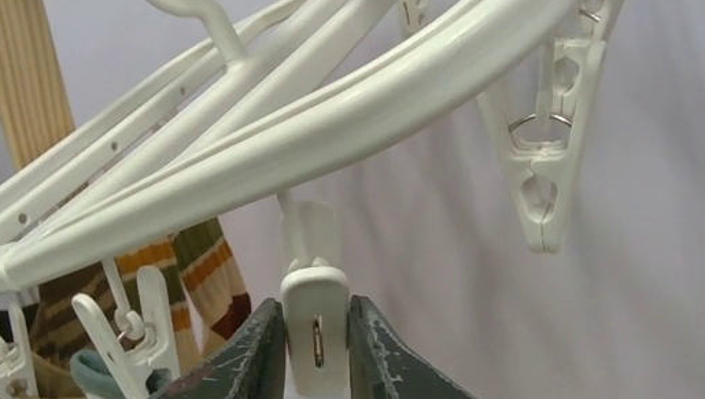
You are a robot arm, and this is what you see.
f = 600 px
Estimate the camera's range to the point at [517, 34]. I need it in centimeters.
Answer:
10.8 centimeters
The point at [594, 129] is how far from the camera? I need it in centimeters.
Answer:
47.9 centimeters
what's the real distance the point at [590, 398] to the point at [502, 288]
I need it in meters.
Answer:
0.137 meters
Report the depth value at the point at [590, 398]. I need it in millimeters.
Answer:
570 millimeters
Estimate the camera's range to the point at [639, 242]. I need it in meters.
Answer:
0.494 meters
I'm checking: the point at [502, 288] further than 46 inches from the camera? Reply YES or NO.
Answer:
NO
